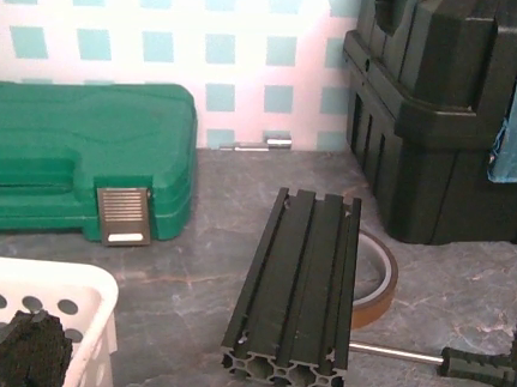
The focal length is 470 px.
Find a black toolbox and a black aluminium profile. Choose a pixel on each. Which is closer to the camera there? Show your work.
Black toolbox: pixel (448, 49), depth ≈ 28.6 cm
Black aluminium profile: pixel (288, 332), depth ≈ 23.8 cm
Depths: 23.8 < 28.6
Answer: black aluminium profile
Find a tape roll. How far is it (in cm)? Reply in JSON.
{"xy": [371, 307], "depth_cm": 28.3}
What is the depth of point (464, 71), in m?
0.29
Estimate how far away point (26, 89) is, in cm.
43.3
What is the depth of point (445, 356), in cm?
25.8
